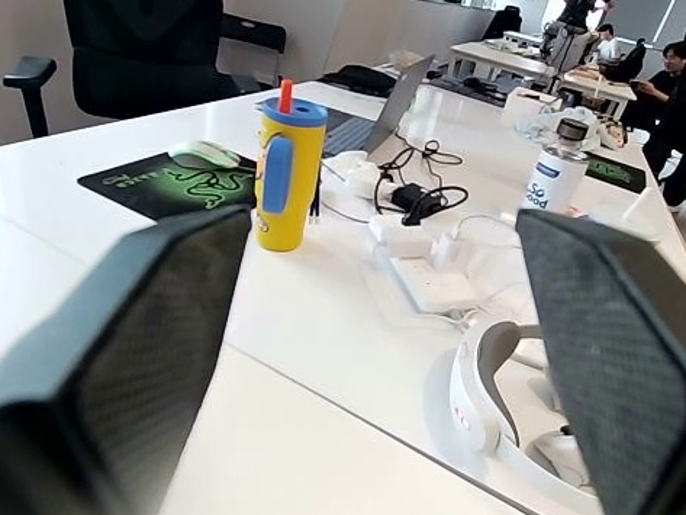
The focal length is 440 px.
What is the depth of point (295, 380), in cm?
44.8
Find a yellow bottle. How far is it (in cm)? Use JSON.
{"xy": [295, 131], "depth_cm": 54.0}
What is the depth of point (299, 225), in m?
0.630
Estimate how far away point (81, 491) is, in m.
0.055
